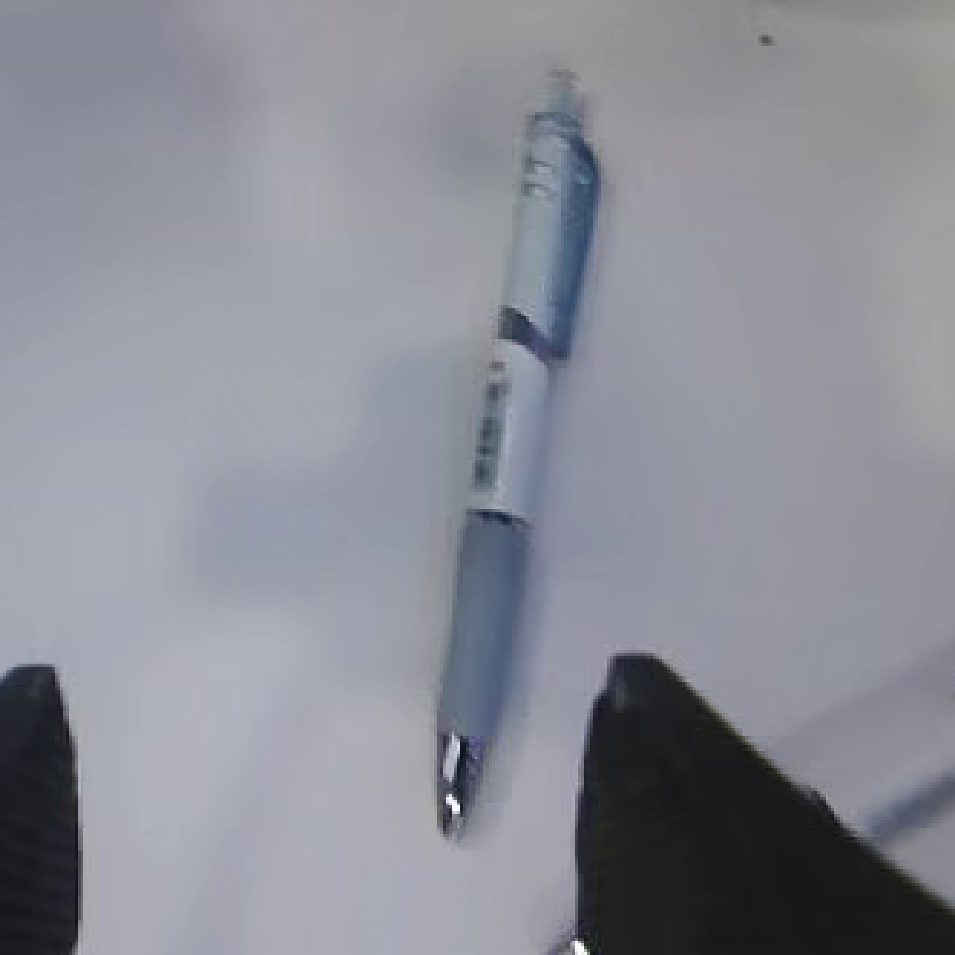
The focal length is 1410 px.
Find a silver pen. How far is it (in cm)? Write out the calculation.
Pixel: (553, 217)
Edges: (455, 836), (574, 80)
Size in pixels = sqrt((574 - 455)**2 + (836 - 80)**2) = 765 px
Actual size ~ 15.6 cm
Depth = focal length * actual size / size in pixels = 1410 * 15.6 / 765 = 28.8 cm
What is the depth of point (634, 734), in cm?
10.2
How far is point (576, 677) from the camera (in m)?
0.260
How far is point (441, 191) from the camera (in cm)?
29.6
